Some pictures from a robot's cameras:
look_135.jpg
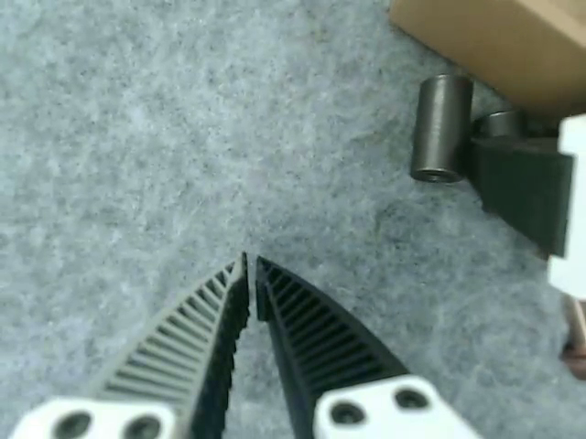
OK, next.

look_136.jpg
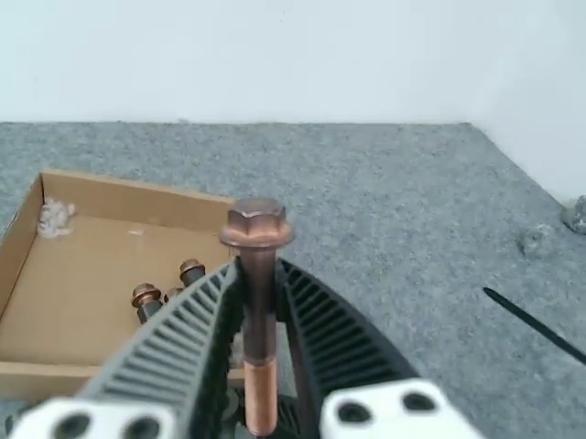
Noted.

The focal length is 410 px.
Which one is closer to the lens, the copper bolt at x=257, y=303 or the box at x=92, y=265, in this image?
The copper bolt.

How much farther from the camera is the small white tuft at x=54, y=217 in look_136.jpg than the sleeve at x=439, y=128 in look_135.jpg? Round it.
17 cm.

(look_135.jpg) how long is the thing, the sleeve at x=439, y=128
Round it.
4 cm.

